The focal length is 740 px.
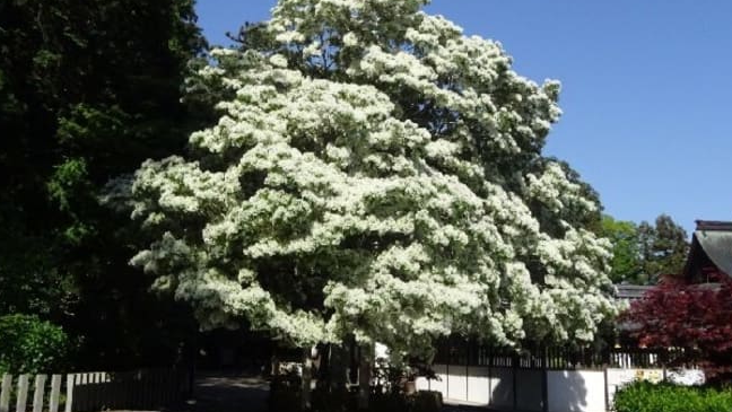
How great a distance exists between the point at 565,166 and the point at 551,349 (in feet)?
22.7

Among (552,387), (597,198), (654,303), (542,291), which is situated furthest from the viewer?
(597,198)

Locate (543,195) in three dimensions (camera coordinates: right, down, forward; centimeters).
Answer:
(532, -30, 2232)

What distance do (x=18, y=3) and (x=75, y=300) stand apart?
9.24m

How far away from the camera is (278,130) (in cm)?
1829

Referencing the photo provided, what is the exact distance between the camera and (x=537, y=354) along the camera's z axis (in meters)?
28.4

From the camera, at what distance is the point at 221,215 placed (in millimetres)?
17897

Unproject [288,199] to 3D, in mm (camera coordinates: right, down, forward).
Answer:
(-1679, -147, 16144)

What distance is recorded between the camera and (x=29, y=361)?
813 inches

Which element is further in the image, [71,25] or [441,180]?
[71,25]

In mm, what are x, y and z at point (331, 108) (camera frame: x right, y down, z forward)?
(-813, -2291, 17552)

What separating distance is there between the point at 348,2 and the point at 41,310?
1293cm

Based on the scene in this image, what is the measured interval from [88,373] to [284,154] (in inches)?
405

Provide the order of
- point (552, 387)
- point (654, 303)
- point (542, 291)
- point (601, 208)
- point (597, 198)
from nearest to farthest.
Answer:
point (654, 303)
point (542, 291)
point (552, 387)
point (601, 208)
point (597, 198)

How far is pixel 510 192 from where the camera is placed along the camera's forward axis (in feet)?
71.6

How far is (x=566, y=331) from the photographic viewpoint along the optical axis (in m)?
21.3

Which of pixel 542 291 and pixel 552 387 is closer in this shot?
pixel 542 291

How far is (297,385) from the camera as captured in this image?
22044mm

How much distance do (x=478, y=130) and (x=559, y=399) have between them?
39.4 ft

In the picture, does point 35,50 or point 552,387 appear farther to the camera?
point 552,387

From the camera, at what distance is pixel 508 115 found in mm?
21291

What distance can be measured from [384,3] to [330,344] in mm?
9581

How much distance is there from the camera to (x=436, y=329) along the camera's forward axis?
15854mm
